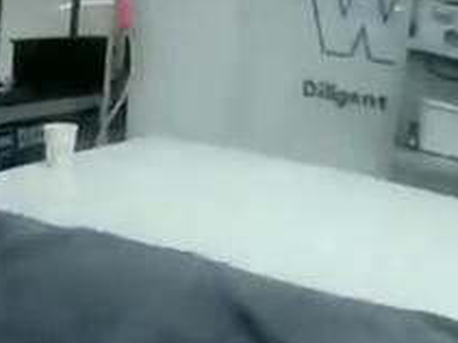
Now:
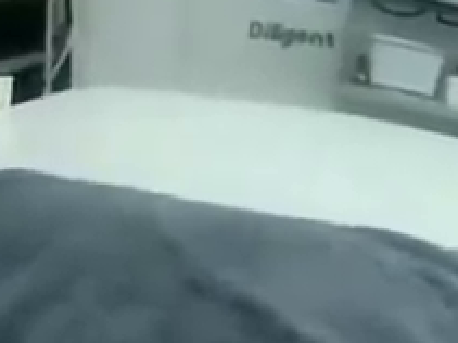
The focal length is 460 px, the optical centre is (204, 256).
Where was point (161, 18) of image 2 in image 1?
[218, 71]
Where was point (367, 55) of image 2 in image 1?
[419, 120]
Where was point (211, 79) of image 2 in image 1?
[264, 135]
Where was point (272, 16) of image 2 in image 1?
[326, 75]
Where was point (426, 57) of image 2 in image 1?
out of view
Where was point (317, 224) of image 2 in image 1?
[376, 304]
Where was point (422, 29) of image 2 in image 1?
out of view
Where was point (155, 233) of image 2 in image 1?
[224, 305]
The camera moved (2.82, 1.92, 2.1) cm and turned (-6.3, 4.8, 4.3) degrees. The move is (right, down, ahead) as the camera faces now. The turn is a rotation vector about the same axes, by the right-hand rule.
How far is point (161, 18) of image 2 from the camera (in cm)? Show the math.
Same point in image 1: (218, 71)
Lens distortion: too large to triangulate
Depth by eye ≈ 251.8 cm
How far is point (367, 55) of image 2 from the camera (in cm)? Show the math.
Same point in image 1: (419, 120)
Lens distortion: too large to triangulate
Depth by eye ≈ 215.2 cm
